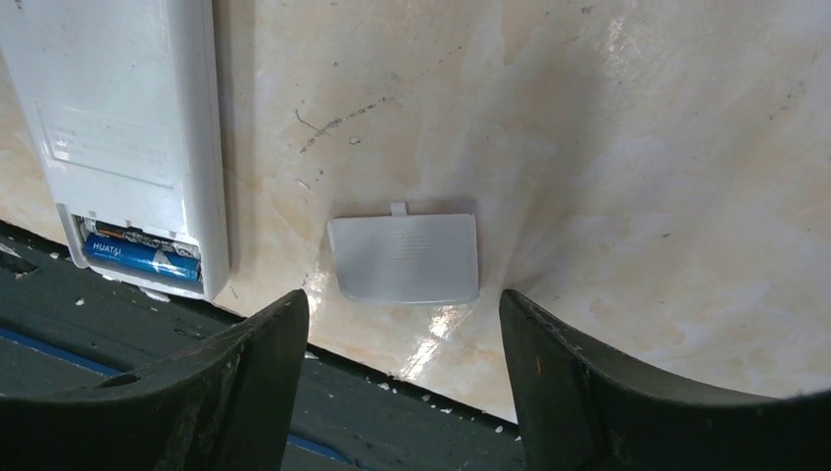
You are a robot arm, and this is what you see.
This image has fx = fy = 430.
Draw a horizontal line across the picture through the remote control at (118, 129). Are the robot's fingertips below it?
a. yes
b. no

a

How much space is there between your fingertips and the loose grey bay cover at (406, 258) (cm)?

1.4 centimeters

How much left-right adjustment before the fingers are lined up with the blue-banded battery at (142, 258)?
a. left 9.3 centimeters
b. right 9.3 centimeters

a

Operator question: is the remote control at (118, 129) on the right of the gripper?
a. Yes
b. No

b

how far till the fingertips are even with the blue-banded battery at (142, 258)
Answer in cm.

1.1 centimeters

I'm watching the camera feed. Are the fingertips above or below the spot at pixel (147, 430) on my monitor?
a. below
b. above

b

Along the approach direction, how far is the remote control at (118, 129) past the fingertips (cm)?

1.9 centimeters

